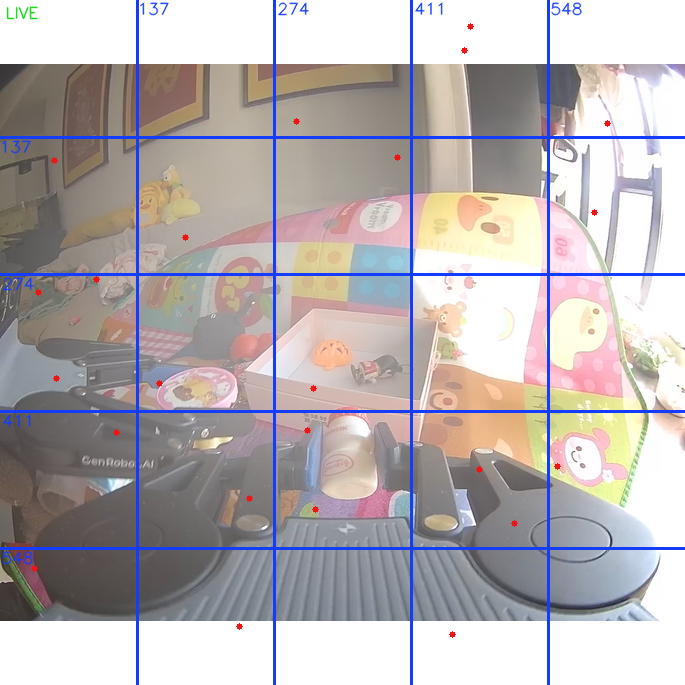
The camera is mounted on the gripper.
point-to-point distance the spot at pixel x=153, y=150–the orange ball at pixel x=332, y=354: 1749 millimetres.
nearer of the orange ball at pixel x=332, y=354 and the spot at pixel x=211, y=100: The orange ball at pixel x=332, y=354.
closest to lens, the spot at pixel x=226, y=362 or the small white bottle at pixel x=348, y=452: The small white bottle at pixel x=348, y=452.
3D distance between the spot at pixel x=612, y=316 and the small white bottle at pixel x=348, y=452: 522 millimetres.
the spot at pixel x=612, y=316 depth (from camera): 387 millimetres.
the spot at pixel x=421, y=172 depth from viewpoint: 1096 millimetres.
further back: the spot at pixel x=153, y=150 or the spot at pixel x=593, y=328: The spot at pixel x=153, y=150.
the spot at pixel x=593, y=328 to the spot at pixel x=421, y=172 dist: 972 millimetres.
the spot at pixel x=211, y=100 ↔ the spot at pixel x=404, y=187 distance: 1075 millimetres.
